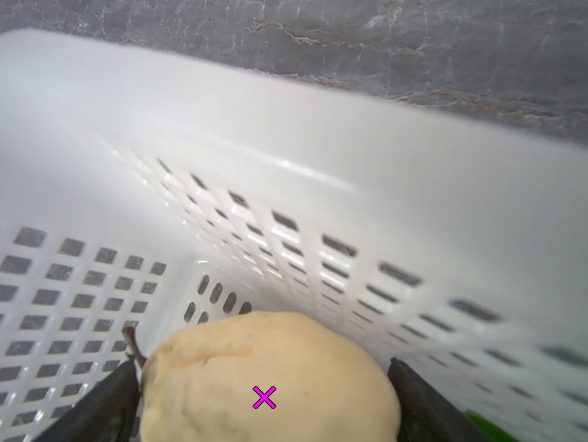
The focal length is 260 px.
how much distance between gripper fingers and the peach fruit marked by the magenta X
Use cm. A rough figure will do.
3
